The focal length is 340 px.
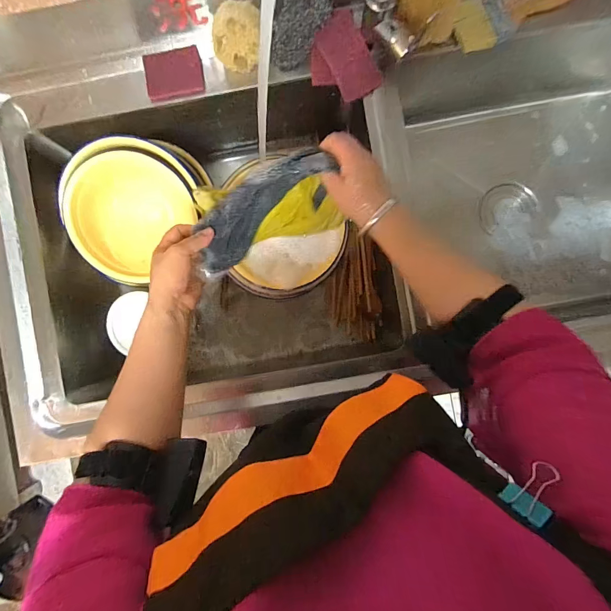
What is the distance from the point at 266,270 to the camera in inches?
21.29

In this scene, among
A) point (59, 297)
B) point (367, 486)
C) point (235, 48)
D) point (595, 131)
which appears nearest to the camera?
point (367, 486)

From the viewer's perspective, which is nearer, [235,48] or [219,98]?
[235,48]

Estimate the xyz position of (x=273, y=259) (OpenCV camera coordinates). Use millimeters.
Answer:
(-51, -73, 540)

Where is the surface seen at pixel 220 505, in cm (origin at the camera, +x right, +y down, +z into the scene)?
(-6.1, 14.5, 24.5)

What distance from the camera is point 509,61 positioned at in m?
0.61

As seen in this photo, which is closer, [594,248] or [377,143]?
[377,143]

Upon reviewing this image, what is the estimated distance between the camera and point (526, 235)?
667 millimetres

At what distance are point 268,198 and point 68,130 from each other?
36.6cm

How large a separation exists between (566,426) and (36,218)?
671 mm

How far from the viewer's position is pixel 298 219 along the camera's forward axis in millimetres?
445

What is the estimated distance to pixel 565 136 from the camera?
0.67 m

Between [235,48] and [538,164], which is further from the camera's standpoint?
[538,164]

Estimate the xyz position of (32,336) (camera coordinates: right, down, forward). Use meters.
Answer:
(-0.398, 0.046, 0.493)

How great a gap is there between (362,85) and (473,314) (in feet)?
1.18

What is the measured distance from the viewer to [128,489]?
0.958 feet

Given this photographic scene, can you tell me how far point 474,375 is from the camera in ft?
1.07

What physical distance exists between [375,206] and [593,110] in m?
0.63

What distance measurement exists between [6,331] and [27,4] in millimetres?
416

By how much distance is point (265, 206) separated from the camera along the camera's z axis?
422 millimetres

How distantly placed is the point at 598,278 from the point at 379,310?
42.8 centimetres

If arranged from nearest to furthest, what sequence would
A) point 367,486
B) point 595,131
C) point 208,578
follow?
point 208,578 → point 367,486 → point 595,131

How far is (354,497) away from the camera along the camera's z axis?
0.736 feet
